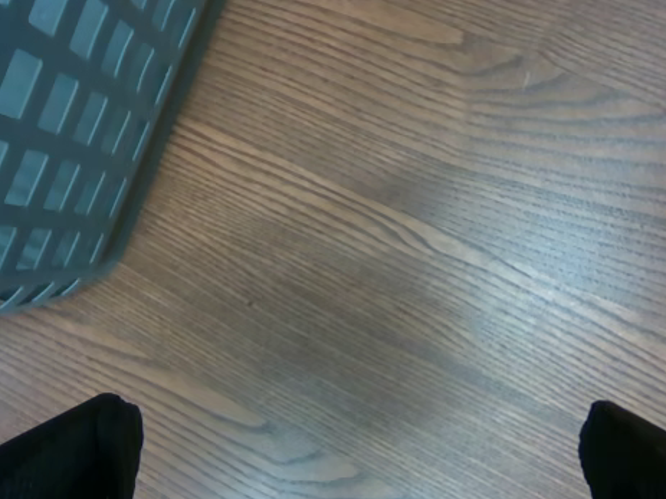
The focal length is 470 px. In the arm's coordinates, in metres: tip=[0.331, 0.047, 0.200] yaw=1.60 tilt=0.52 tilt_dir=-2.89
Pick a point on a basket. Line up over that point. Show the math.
Basket: at (42, 81)
Where the gripper would land: (393, 327)
Offset right in the image ~ -0.140 m
Offset up in the image ~ 0.109 m
Image right, in the arm's axes = (cos(yaw), sin(yaw)) = (cos(1.60), sin(1.60)) = (-0.029, 1.000)
Image up, in the arm's axes = (-sin(yaw), cos(yaw)) = (-1.000, -0.029)
Move = offset right * image right + offset up * image up = -0.140 * (-0.029, 1.000) + 0.109 * (-1.000, -0.029) = (-0.105, -0.143) m
Target = tip + move = (0.331, 0.047) + (-0.105, -0.143) = (0.226, -0.096) m
Distance to move = sqrt((-0.105)**2 + (-0.143)**2) = 0.177 m
Lined up to begin with (within 0.02 m)? 0.177 >= 0.02, so no
